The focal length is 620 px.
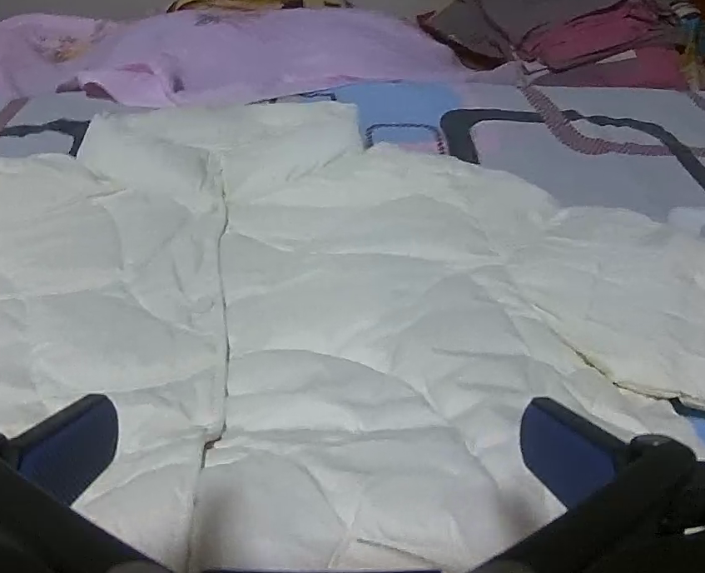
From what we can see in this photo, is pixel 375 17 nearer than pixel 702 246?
No

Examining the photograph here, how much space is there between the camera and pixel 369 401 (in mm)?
259

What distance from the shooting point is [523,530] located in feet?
0.670

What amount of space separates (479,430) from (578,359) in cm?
7.5

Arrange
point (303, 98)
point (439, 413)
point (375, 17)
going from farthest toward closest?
point (375, 17)
point (303, 98)
point (439, 413)

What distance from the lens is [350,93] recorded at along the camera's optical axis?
59.3 centimetres

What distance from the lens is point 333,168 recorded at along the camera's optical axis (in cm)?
41.2

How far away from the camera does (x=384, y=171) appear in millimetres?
410

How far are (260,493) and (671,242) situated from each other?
0.305m

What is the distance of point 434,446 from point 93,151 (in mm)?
326

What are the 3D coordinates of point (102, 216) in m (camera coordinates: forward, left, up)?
(0.372, 0.158, 0.044)

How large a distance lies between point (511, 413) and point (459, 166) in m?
0.217

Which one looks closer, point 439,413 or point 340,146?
point 439,413

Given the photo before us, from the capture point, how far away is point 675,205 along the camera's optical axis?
459mm

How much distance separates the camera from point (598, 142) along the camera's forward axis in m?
0.536

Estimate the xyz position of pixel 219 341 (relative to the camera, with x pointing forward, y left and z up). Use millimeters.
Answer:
(293, 63, -27)

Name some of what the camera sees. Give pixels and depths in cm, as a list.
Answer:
- cream puffer jacket (205, 289): 32.8 cm

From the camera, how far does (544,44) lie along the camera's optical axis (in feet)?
4.137
